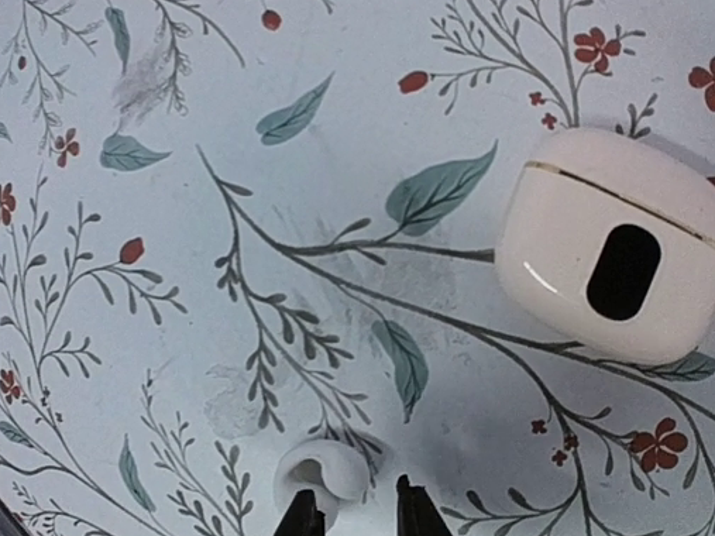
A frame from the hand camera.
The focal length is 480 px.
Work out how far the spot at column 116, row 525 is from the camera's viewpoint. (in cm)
14.7 centimeters
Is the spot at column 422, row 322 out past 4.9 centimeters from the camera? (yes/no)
yes
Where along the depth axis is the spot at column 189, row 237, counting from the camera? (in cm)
13.7 centimeters
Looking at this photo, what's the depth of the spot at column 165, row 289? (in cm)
13.9 centimeters
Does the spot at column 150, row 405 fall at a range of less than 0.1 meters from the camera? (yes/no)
no
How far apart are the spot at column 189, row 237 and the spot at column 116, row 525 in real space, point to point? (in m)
0.114 meters
